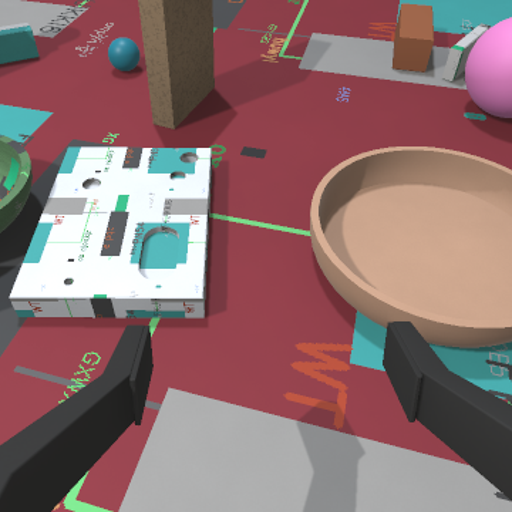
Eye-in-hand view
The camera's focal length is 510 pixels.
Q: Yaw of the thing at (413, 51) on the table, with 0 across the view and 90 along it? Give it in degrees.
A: 78 deg.
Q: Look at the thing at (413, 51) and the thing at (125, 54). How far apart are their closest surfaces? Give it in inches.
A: 8.1 in.
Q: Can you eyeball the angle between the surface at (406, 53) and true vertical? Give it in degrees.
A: 0 deg.
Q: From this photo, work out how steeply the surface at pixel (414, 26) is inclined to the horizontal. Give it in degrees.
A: 0 deg.
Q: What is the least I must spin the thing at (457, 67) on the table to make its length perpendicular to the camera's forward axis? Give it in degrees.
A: 52 deg.
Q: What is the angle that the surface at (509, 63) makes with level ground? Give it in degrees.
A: 65 deg.
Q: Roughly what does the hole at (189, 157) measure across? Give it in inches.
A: 0.4 in.
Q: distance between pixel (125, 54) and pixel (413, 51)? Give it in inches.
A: 9.0 in.
